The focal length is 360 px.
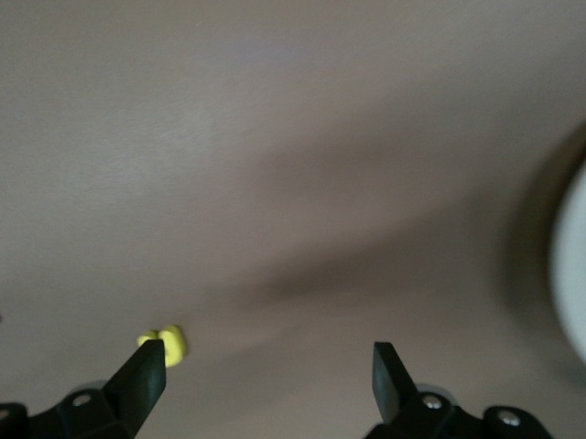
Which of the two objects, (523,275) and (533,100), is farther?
(523,275)

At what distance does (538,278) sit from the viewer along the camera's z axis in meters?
0.21

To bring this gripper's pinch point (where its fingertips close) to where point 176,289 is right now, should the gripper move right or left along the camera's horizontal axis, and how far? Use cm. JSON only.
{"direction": "left", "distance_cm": 6.4}

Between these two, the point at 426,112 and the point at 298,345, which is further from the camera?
the point at 298,345

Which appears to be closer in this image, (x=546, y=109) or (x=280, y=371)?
(x=546, y=109)

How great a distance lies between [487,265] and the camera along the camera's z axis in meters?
0.21

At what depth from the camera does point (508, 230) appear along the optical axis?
0.21 metres

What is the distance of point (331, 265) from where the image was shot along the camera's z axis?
0.21 meters

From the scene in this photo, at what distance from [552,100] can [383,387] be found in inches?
6.99

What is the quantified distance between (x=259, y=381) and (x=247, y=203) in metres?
0.12

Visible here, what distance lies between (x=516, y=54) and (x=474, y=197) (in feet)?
0.26

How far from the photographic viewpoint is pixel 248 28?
187 millimetres

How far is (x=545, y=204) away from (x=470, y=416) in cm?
15.1

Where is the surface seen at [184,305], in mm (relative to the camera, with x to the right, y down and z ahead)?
(-70, 53, 223)

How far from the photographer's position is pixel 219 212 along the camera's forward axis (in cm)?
21.0

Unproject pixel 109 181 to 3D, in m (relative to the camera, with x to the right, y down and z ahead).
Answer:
(-0.109, -0.023, 0.207)

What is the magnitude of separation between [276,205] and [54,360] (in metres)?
0.18

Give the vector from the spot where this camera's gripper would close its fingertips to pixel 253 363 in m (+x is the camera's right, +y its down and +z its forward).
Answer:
(-0.017, 0.034, 0.068)

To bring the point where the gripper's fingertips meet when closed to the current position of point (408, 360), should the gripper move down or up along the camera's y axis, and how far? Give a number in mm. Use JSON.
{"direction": "down", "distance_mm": 31}

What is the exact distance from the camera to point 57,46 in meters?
0.19

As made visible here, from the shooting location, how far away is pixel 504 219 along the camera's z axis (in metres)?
0.21

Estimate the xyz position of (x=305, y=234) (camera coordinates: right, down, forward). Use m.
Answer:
(0.006, 0.008, 0.211)

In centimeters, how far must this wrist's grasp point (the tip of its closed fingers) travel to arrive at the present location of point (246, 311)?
6.3

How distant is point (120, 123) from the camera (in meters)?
0.20

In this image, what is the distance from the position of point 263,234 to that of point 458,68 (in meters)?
0.14
